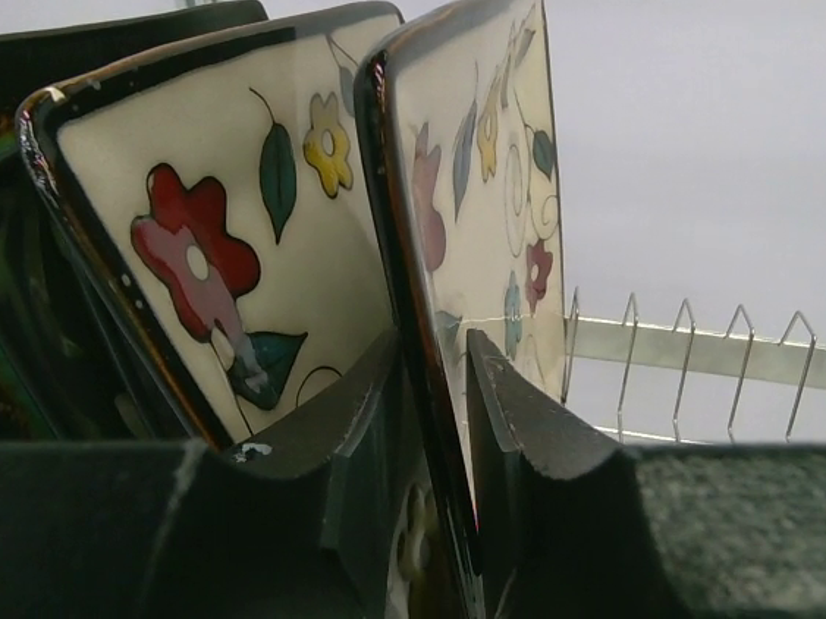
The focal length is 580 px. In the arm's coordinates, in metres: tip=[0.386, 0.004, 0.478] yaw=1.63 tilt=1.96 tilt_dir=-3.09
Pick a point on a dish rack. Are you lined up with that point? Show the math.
Dish rack: at (738, 355)
Spot straight below the gripper: (434, 342)
Gap right in the picture ≈ 0.173 m
Gap up in the picture ≈ 0.144 m, ignoring height (the point only appears below the landing spot because of the viewpoint)
Picture right, in the arm's axes = (cos(yaw), sin(yaw)) = (cos(1.63), sin(1.63)) = (-0.059, 0.998)
Picture up, in the arm's axes = (-sin(yaw), cos(yaw)) = (-0.998, -0.059)
Move = gap right × picture right + gap up × picture up = 0.173 × (-0.059, 0.998) + 0.144 × (-0.998, -0.059) = (-0.154, 0.164) m
Target = tip + move = (0.386, 0.004) + (-0.154, 0.164) = (0.232, 0.168) m
Distance to move = √((-0.154)² + 0.164²) = 0.225 m
Lined up (within 0.02 m)? 0.225 ≥ 0.02, so no
